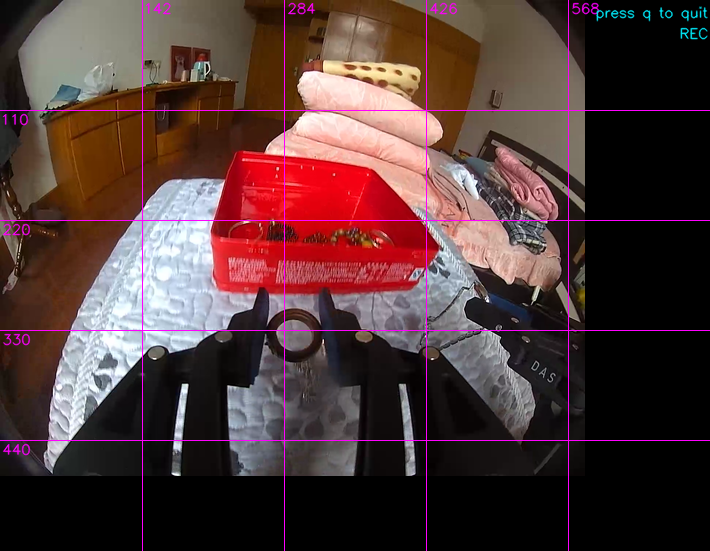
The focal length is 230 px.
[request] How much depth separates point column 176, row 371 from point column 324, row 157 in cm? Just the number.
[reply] 73
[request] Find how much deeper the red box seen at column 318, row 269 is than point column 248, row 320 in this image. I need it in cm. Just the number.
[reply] 12
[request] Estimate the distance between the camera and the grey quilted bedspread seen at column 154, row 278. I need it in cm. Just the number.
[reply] 21
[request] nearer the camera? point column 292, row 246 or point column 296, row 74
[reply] point column 292, row 246
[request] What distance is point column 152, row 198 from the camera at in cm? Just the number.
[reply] 33
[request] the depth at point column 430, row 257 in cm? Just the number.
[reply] 22
